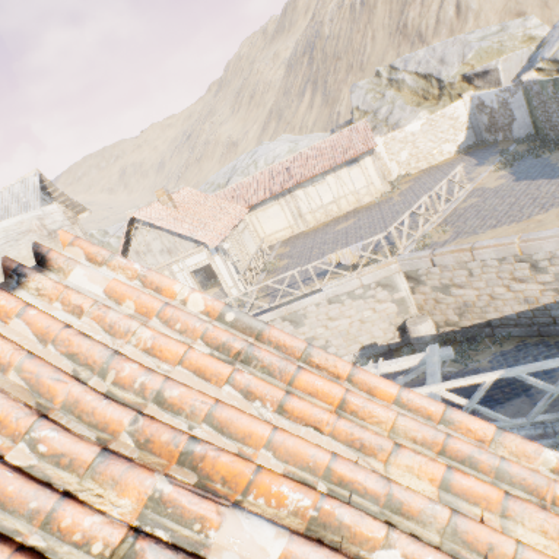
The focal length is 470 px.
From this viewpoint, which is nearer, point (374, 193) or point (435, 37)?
point (374, 193)

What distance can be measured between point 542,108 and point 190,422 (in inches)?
1038

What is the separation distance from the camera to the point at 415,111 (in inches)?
1283

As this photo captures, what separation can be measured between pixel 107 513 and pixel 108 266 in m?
1.26

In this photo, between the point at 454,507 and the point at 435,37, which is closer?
the point at 454,507

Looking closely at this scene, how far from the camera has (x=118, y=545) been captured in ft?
3.75

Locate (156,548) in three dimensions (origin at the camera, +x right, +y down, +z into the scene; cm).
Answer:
(-31, 68, 116)

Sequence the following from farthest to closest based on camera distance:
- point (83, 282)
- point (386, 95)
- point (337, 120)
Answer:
point (337, 120), point (386, 95), point (83, 282)

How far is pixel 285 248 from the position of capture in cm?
2840

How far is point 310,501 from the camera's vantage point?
1.44 meters

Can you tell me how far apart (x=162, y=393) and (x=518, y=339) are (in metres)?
16.4

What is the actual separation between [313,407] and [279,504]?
0.41 m

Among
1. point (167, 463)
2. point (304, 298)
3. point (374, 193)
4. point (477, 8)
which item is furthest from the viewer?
point (477, 8)

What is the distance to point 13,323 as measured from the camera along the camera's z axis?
5.63ft

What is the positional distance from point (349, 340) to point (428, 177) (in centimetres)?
1418

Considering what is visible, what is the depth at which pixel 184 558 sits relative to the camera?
116 cm

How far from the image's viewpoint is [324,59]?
7390 cm

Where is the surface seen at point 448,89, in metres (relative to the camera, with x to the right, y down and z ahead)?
(11.14, -12.57, 31.94)

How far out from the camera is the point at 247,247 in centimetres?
2551

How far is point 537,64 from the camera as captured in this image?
2463 cm

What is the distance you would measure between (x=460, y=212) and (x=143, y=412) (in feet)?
65.4

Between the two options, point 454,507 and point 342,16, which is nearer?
point 454,507

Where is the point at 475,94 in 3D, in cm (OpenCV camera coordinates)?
(1172, -1116, 2911)
